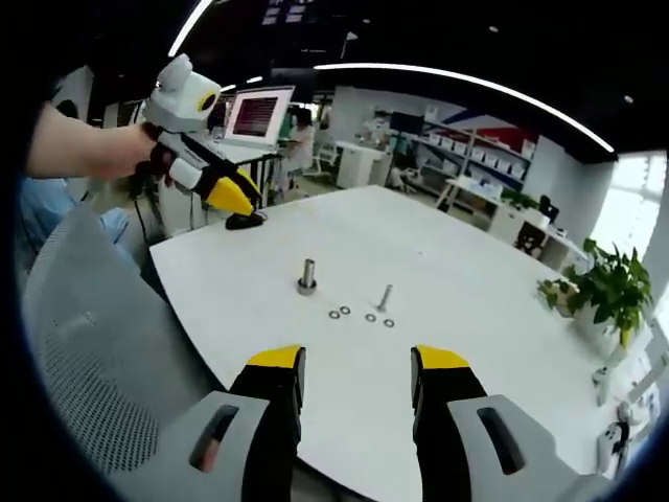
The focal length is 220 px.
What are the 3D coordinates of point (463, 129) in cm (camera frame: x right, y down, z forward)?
(266.3, -286.0, 416.9)

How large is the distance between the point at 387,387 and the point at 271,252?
1.246ft

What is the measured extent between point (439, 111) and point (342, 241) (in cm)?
551.4

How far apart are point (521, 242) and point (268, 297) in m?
3.968

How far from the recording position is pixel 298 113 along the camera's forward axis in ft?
6.707

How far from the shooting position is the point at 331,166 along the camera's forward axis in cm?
383.4

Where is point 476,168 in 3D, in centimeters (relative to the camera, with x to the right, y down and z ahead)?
(284.7, -184.6, 421.2)

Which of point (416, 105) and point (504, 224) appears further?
point (416, 105)

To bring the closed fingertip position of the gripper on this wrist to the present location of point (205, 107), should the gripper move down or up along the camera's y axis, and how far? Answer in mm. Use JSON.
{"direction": "up", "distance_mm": 206}

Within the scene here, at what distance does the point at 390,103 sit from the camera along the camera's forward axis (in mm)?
4847

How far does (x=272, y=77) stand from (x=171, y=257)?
6.269 feet

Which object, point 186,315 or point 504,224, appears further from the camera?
point 504,224

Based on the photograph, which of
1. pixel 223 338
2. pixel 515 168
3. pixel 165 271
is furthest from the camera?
pixel 515 168

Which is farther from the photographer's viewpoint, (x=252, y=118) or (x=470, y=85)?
(x=470, y=85)

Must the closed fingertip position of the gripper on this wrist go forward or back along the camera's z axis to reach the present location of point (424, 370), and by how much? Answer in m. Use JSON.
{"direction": "back", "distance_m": 0.052}

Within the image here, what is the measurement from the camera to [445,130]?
4.385 m

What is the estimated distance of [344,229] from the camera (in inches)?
26.54

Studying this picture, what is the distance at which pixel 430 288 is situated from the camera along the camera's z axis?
500mm

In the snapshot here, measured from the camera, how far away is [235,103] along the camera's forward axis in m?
0.704

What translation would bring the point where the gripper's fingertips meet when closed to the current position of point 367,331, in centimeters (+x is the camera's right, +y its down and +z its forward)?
(1.7, 8.2, 22.9)

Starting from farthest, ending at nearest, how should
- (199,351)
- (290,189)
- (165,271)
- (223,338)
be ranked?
(290,189) → (165,271) → (223,338) → (199,351)

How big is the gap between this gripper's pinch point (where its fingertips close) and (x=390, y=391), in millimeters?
203

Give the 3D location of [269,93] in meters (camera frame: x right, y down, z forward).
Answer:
(-0.304, -0.581, 0.628)

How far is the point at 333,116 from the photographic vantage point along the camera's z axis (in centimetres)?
570.6

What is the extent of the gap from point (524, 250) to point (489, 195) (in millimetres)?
1341

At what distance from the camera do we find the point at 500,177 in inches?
153.87

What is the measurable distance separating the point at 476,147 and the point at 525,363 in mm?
5177
